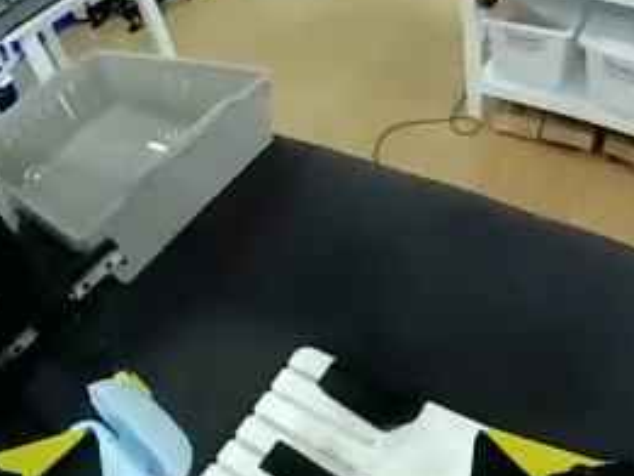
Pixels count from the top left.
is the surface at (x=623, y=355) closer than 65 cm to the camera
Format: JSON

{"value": true}

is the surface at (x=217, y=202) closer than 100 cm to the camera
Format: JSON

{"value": true}

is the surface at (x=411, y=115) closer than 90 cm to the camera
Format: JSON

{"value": false}

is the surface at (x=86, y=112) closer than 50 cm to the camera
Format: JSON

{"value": false}

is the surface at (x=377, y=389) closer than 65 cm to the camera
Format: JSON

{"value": true}

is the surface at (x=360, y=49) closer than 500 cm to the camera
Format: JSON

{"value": true}

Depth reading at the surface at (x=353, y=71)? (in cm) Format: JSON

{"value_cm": 208.4}

